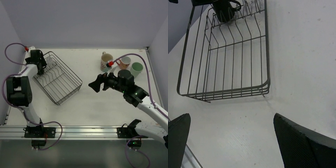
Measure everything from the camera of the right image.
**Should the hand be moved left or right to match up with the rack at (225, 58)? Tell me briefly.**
In the photo, the rack at (225, 58) is found to the left of the gripper.

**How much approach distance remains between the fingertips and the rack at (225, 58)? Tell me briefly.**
The gripper's remaining advance to be level with the rack at (225, 58) is 354mm.

